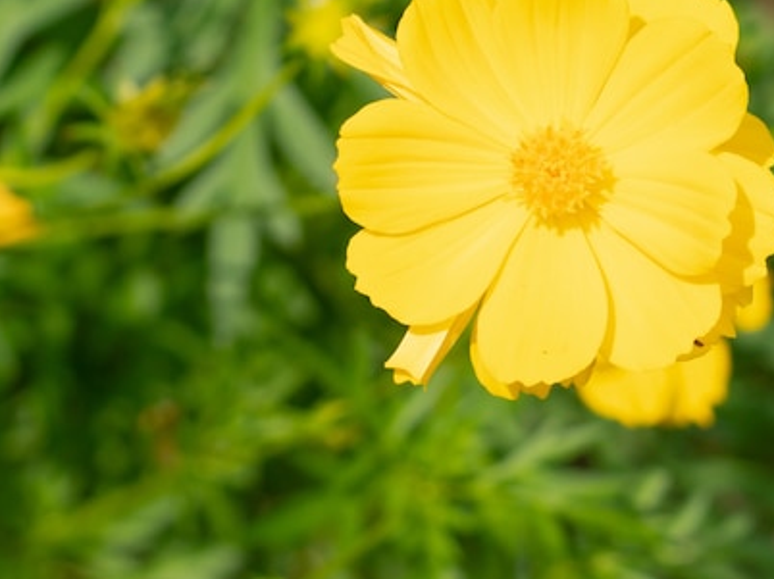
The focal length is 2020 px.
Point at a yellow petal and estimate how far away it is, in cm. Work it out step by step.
Pixel: (436, 264)
Edge pixels: (357, 289), (522, 226)
Apparent size = √((522 - 357)² + (289 - 226)²) = 177 px
True size ≈ 2.2 cm
Distance = focal length · true size / apparent size = 2020 · 2.2 / 177 = 25.1 cm
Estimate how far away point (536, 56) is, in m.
0.261
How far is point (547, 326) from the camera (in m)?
0.252
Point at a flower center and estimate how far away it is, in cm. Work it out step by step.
Pixel: (559, 174)
Edge pixels: (520, 141), (597, 206)
Apparent size = √((597 - 520)² + (206 - 141)²) = 101 px
True size ≈ 1.3 cm
Distance = focal length · true size / apparent size = 2020 · 1.3 / 101 = 26.0 cm
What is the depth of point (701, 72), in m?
0.249
